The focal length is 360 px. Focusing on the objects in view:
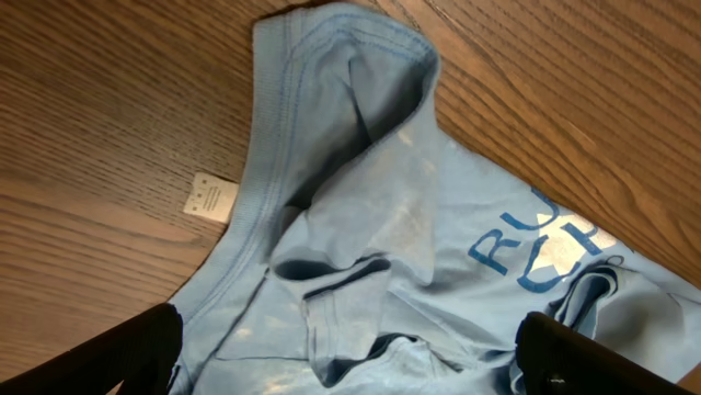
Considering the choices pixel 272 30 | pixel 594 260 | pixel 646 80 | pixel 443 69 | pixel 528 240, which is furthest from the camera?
pixel 594 260

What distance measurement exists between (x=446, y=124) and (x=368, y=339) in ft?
0.478

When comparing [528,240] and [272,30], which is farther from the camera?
[528,240]

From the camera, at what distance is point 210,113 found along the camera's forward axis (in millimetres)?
166

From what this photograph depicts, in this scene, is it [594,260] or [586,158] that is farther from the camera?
[594,260]

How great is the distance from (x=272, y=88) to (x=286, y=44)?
2.1 cm

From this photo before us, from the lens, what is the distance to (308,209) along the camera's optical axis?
0.176 meters

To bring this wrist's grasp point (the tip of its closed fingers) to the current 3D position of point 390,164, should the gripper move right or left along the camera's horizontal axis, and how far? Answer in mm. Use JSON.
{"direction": "right", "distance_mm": 19}

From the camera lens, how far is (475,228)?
0.753ft

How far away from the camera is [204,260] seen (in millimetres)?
209

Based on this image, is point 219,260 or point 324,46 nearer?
point 324,46

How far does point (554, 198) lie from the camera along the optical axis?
0.762 feet

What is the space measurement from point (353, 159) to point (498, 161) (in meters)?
0.096

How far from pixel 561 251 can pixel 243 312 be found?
0.737 feet

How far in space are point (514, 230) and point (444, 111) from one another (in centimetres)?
10.2

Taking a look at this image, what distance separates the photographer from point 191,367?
244 mm

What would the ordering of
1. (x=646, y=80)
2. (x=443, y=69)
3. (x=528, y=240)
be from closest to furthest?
(x=443, y=69)
(x=646, y=80)
(x=528, y=240)

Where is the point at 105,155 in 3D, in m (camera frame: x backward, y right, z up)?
(-0.167, -0.117, 0.020)

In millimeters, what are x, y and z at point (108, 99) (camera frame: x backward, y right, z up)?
(-155, -107, 44)

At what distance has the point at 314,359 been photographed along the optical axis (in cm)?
26.0

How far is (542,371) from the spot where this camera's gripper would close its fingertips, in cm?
4.8

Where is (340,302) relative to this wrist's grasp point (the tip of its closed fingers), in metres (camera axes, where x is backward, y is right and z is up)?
(-0.106, -0.006, -0.025)

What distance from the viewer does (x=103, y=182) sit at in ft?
0.571

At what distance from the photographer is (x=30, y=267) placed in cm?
19.1

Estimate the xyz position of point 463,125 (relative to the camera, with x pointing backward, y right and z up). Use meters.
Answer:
(-0.193, 0.060, 0.039)

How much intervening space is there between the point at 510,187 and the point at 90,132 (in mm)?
223

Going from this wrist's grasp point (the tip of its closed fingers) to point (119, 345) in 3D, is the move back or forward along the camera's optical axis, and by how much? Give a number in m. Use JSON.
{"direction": "back", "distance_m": 0.025}
